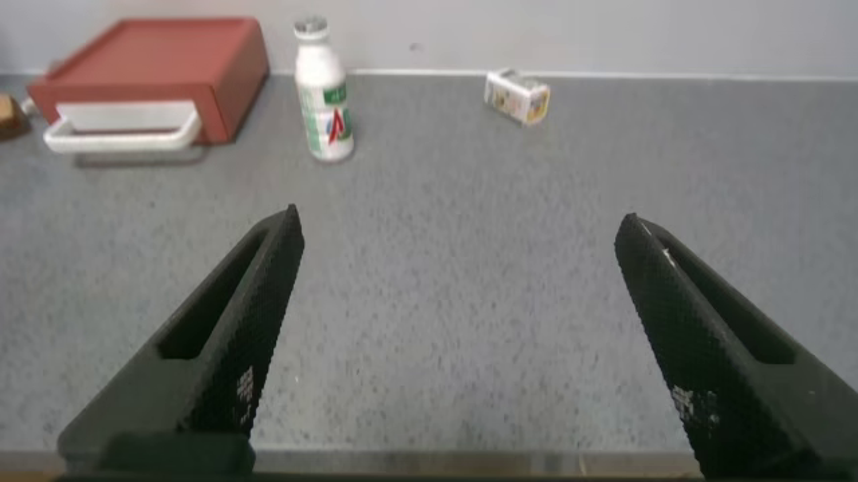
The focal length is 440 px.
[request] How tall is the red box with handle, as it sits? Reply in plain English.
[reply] The red box with handle rises 80 millimeters from the counter.
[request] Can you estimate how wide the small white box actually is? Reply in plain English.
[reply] The width of the small white box is 47 millimeters.
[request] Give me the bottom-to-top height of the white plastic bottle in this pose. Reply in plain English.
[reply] The white plastic bottle stands 141 millimeters high.
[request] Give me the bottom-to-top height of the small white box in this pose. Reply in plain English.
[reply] In this pose, the height of the small white box is 41 millimeters.
